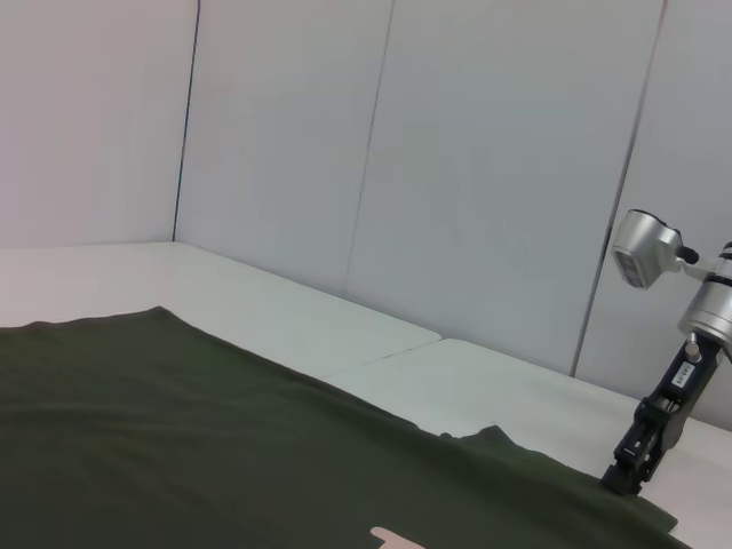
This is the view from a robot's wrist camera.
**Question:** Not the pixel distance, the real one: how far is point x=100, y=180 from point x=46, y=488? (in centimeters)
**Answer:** 75.2 cm.

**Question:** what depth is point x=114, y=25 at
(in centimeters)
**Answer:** 106.6 cm.

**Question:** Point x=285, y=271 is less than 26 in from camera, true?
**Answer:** No.

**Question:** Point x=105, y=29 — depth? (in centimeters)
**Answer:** 105.5 cm.

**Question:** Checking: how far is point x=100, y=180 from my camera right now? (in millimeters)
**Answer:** 1121 mm.

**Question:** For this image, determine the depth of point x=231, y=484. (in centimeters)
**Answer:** 50.6 cm.

